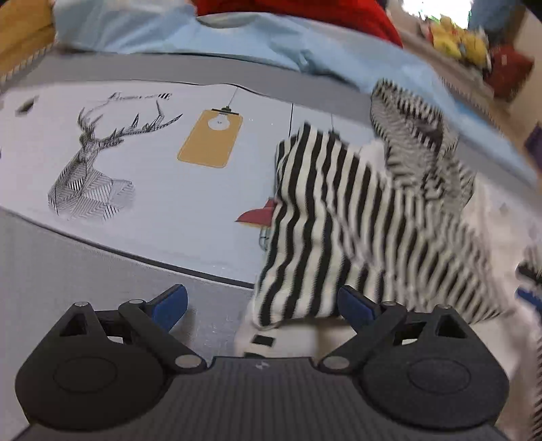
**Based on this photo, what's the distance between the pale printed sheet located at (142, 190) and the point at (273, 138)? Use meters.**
approximately 0.183 meters

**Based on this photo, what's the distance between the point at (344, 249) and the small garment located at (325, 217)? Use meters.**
approximately 0.031 meters

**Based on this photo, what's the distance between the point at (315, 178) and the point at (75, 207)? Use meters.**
approximately 0.254 meters

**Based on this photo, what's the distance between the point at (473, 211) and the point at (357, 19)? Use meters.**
approximately 0.511 meters

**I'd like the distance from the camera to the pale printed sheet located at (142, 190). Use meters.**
approximately 0.244 meters

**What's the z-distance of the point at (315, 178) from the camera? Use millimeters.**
approximately 231 millimeters

